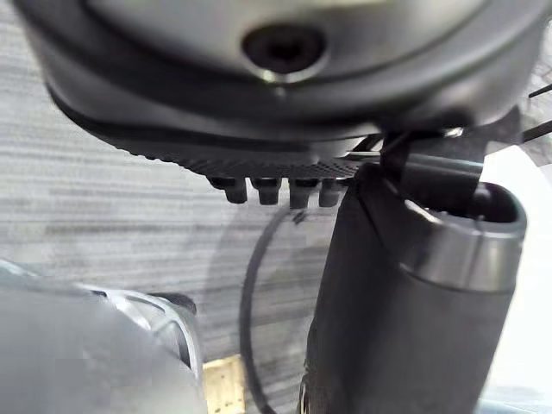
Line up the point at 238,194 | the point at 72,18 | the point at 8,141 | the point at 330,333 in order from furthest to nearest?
the point at 8,141 > the point at 238,194 > the point at 330,333 > the point at 72,18

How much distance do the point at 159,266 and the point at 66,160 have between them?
0.282 m

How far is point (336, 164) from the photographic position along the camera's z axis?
73 millimetres

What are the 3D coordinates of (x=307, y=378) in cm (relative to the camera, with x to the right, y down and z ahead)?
(0.6, 4.7, 7.7)

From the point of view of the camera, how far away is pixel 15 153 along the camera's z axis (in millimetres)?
487

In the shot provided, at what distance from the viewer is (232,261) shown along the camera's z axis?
637 millimetres

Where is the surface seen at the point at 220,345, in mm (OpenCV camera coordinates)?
(-158, 293, 607)

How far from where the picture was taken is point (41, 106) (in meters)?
0.510

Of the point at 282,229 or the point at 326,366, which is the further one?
the point at 282,229

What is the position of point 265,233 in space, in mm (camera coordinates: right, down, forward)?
(-59, 32, 678)

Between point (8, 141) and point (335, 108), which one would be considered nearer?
point (335, 108)

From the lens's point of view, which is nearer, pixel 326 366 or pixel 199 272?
pixel 326 366

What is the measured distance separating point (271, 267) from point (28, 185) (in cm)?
53.1

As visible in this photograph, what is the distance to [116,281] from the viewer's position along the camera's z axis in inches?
21.13

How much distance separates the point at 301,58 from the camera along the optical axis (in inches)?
1.67

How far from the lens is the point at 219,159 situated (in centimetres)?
7.1

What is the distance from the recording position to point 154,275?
56.6 centimetres

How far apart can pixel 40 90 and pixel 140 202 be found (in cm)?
29.1

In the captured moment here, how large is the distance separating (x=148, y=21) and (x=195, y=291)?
620mm

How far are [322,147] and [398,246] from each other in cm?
2.9

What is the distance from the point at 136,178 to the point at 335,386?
2.060 feet

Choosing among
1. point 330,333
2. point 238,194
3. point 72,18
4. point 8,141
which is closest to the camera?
point 72,18

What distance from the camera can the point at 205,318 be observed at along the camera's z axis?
600 millimetres
